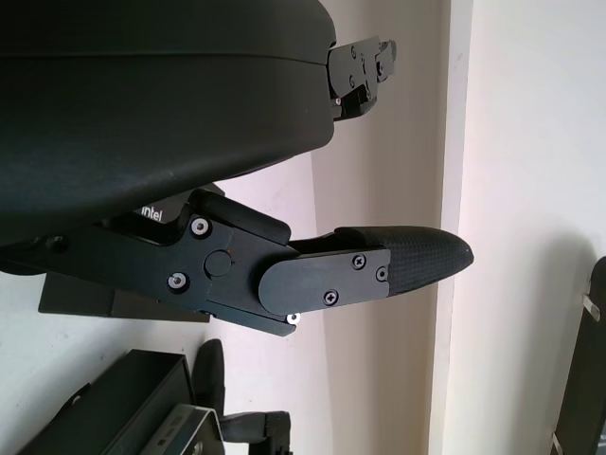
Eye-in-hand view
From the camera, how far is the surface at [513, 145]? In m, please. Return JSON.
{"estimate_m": 0.546}

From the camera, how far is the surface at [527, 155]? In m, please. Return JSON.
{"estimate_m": 0.548}

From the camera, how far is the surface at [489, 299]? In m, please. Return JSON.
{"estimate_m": 0.623}

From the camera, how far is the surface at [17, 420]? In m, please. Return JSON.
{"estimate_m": 0.162}

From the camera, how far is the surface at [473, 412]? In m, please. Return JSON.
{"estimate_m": 0.700}

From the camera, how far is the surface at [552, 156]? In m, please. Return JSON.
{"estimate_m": 0.544}

